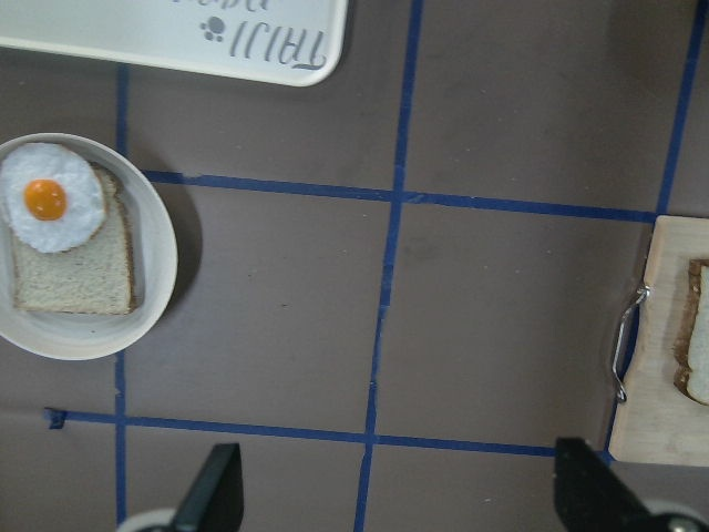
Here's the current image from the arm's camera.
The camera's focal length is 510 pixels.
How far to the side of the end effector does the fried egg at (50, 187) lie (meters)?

0.270 meters left

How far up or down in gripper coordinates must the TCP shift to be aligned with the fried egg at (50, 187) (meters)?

0.098 meters up

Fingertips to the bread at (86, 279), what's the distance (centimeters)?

39.7 centimeters

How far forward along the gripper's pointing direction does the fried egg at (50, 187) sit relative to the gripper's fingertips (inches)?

11.0 inches

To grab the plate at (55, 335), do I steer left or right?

Left

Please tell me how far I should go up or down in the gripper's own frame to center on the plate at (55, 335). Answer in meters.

0.036 meters down

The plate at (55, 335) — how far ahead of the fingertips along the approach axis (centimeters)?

31.8 centimeters

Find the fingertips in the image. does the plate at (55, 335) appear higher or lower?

Higher

